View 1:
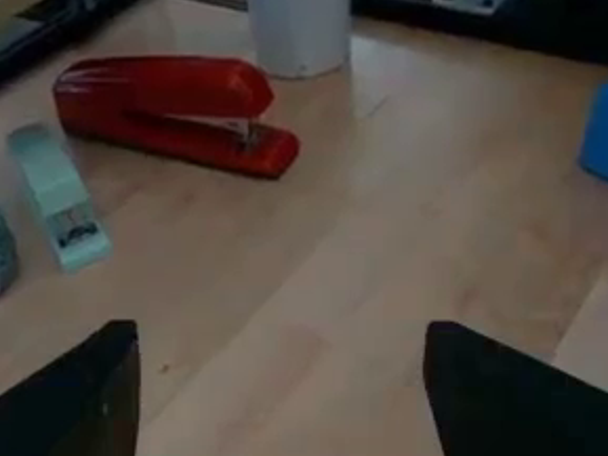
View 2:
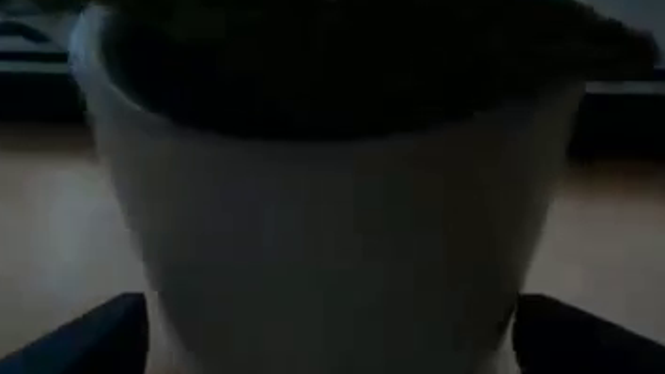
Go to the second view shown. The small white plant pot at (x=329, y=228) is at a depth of 2.9 in.
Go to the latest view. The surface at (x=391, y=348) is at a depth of 3.6 in.
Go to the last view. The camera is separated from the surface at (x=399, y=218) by 2.9 in.
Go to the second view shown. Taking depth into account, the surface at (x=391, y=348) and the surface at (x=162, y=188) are 1.6 in apart.
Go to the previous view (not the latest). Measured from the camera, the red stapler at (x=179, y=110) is 16.8 in away.
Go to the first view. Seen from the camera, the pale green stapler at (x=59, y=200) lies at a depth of 14.3 in.
